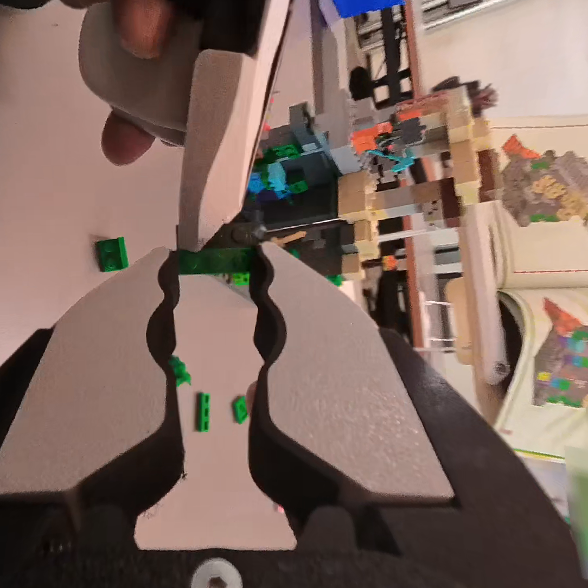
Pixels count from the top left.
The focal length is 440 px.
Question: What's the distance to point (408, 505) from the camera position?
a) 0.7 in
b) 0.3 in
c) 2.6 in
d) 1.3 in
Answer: c) 2.6 in

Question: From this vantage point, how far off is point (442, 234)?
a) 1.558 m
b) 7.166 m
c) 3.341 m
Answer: c) 3.341 m

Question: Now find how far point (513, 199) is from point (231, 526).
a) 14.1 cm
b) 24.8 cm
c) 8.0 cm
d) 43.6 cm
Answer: d) 43.6 cm

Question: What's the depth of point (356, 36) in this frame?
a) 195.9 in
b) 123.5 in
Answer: a) 195.9 in

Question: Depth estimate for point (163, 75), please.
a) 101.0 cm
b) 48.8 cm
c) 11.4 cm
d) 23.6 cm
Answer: c) 11.4 cm

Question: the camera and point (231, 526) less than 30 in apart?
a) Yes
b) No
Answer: a) Yes

